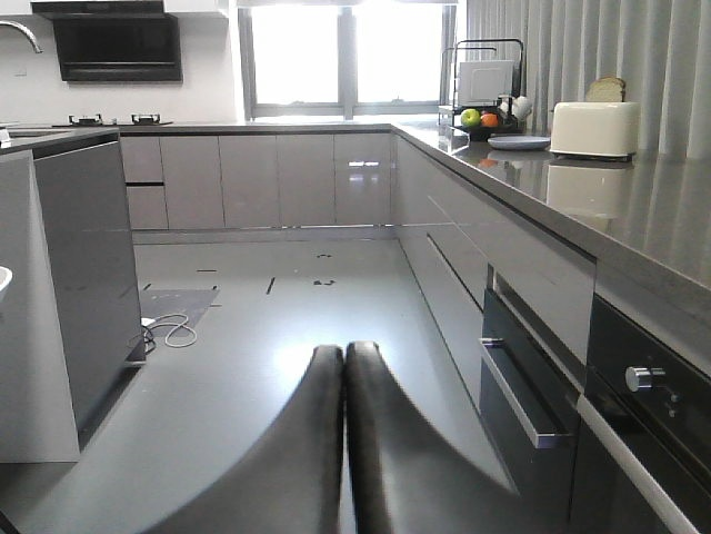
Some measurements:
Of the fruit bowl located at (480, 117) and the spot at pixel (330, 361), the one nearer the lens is the spot at pixel (330, 361).
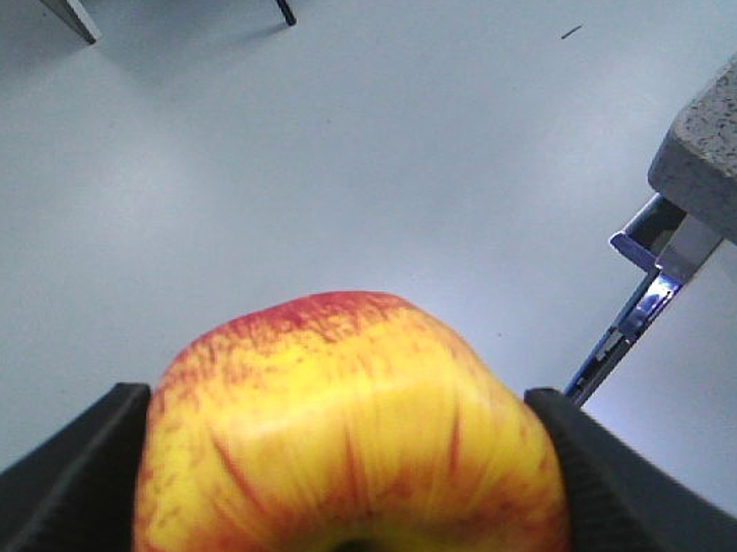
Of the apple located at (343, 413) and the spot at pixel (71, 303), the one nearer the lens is the apple located at (343, 413).
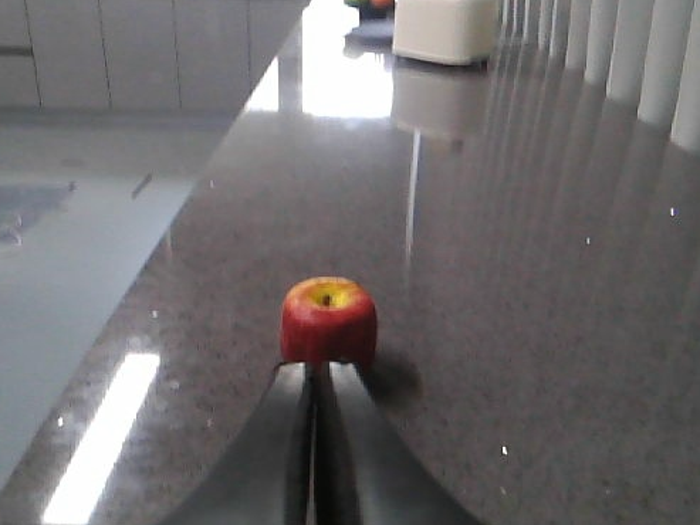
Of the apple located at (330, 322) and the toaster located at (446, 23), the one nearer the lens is the apple.
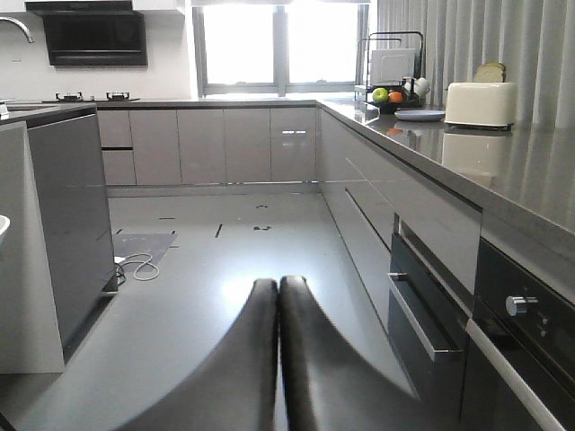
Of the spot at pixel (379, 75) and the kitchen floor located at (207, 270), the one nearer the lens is the kitchen floor located at (207, 270).
